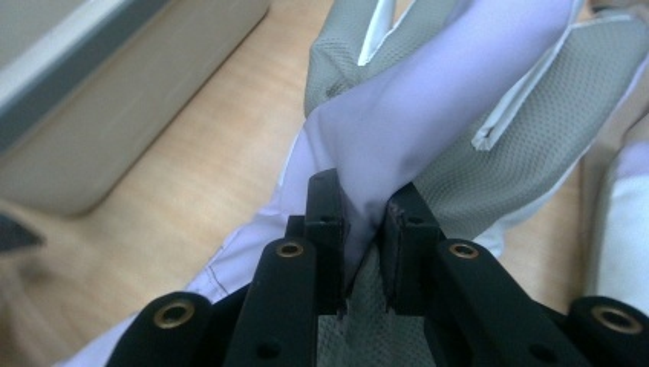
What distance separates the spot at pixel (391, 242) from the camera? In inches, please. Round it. 3 in
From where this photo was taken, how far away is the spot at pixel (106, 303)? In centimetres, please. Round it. 19 cm
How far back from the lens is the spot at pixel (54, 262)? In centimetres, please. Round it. 21 cm
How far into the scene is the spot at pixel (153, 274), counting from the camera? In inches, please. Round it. 8 in
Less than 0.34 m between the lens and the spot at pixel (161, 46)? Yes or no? yes
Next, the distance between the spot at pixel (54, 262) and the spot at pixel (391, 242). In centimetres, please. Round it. 23 cm
